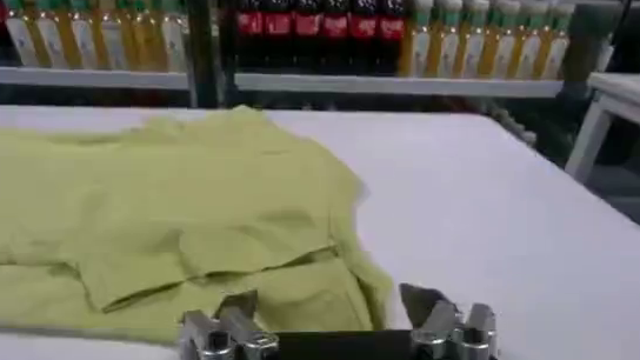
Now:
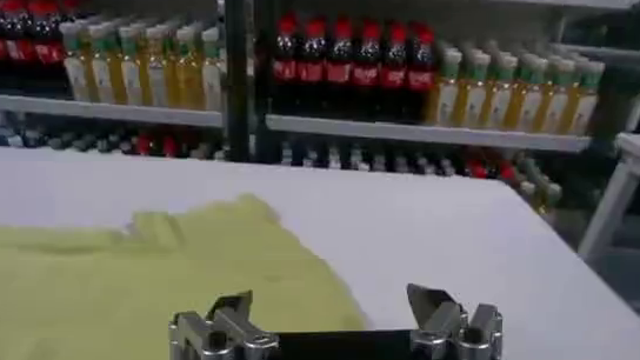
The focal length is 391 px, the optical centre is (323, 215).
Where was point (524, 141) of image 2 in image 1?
[499, 89]
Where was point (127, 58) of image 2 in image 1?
[77, 17]
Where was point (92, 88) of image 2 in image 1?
[41, 52]
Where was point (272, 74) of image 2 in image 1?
[238, 29]
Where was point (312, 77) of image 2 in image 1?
[280, 29]
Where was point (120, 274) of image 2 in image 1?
[86, 215]
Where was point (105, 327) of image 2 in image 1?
[72, 265]
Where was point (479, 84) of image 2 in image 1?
[452, 30]
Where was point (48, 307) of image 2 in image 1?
[5, 250]
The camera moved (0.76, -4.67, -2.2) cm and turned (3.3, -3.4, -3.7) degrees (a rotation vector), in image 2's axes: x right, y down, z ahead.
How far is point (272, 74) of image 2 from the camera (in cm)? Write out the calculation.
Same point in image 1: (238, 29)
Lens distortion: small
With the camera's turn undone = (238, 29) rotated by (-3.3, 3.4, 3.7) degrees = (275, 53)
Parallax in y = 53 - 74 = -21 px
Pixels from centre = 53 - 215 = -162 px
Depth = (focal length * move down - pixels from centre * move ahead) / parallax = (391 * (-4.67) - (-162) * (-2.2)) / (-21) = (-1825.97 - 356.4) / (-21) = -2182.37 / (-21) = 103.9 cm
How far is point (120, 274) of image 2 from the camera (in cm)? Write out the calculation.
Same point in image 1: (86, 215)
Lens distortion: small
With the camera's turn undone = (86, 215) rotated by (-3.3, 3.4, 3.7) degrees = (116, 223)
Parallax in y = 223 - 274 = -51 px
Pixels from centre = 223 - 215 = 8 px
Depth = (focal length * move down - pixels from centre * move ahead) / parallax = (391 * (-4.67) - 8 * (-2.2)) / (-51) = (-1825.97 - (-17.6)) / (-51) = -1808.37 / (-51) = 35.5 cm
